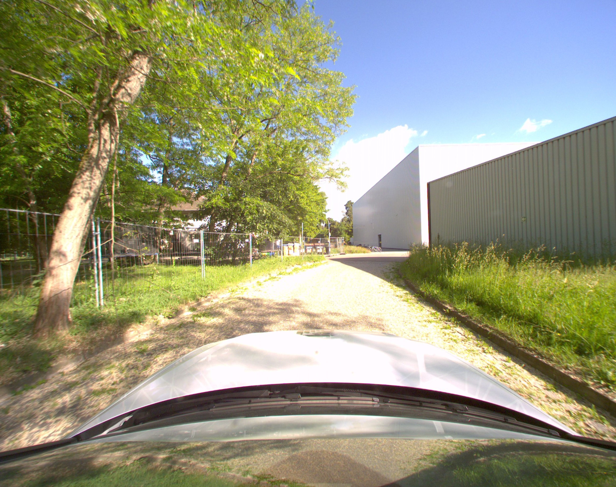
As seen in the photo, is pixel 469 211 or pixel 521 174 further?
pixel 469 211

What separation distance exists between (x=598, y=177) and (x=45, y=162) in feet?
43.2

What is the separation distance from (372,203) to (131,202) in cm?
4734

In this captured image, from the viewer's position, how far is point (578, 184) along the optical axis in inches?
301

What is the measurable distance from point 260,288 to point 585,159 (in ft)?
37.3

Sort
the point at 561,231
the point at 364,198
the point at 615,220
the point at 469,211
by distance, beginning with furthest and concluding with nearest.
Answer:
the point at 364,198 → the point at 469,211 → the point at 561,231 → the point at 615,220

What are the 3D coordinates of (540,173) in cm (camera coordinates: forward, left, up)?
(887, -878, 259)

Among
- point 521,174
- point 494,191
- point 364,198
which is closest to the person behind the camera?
point 521,174

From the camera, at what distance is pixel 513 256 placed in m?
5.98

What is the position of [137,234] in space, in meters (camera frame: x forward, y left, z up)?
(3.52, 2.67, 0.12)

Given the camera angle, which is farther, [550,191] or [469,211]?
[469,211]

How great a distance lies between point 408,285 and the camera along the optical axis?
810 cm

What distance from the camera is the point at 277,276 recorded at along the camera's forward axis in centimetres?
1040

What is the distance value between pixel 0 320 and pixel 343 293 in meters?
6.66

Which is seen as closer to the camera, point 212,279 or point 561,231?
point 212,279

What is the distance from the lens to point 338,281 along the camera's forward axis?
869 cm

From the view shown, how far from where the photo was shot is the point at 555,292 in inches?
153

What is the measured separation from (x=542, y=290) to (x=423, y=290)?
2533 mm

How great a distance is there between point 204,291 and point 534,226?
40.7 ft

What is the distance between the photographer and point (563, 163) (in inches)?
319

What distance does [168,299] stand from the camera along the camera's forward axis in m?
5.36

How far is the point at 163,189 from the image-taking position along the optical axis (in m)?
9.95

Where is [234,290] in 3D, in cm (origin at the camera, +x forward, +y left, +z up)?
(784, 265, -162)
